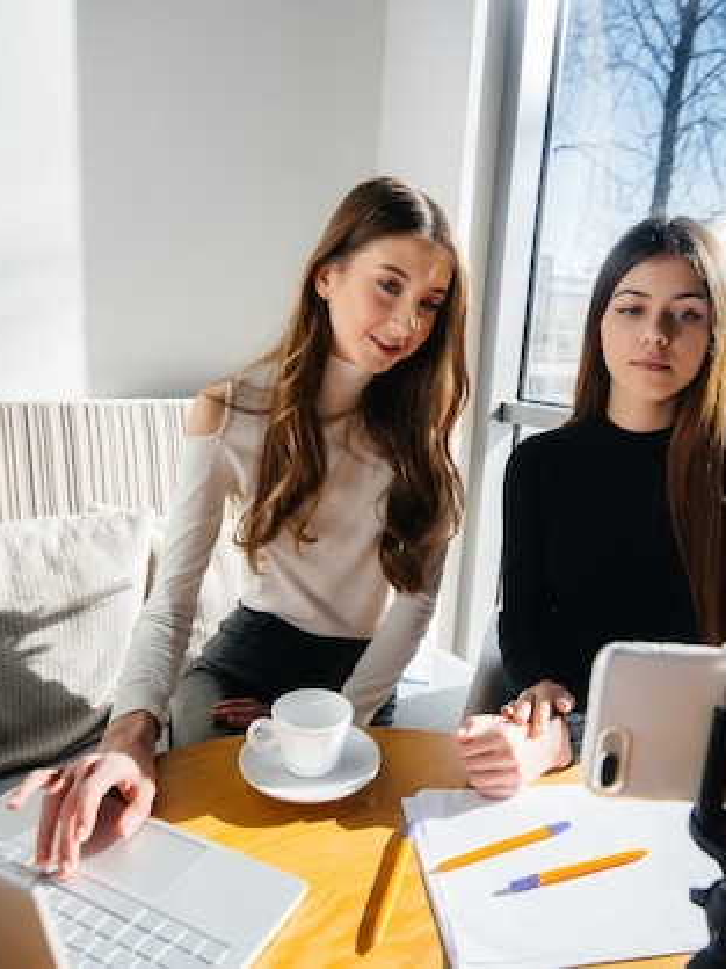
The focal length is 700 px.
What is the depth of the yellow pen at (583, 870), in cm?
62.5
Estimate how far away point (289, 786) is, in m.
0.74
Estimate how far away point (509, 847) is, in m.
0.66
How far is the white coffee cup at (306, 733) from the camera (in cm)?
73.5
